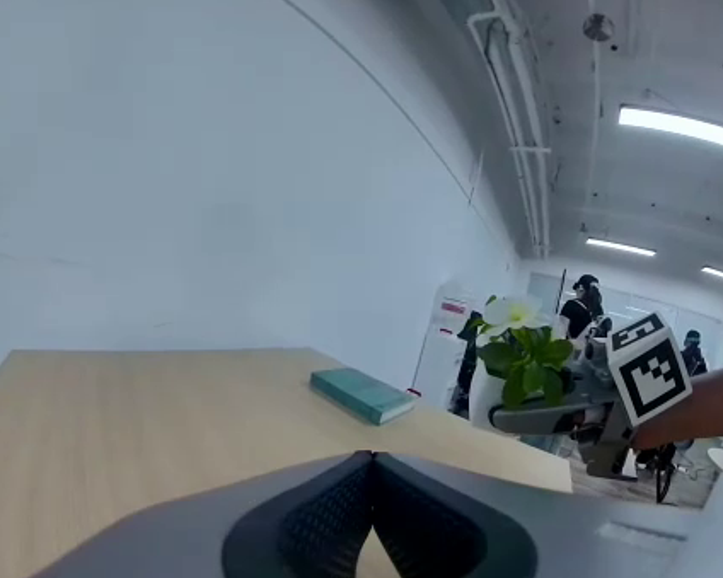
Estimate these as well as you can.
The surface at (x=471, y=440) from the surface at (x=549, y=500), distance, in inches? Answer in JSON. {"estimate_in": 21.9}
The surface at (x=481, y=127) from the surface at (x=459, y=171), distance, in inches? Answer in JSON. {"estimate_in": 32.4}
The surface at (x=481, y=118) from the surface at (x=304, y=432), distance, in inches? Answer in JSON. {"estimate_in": 120.3}
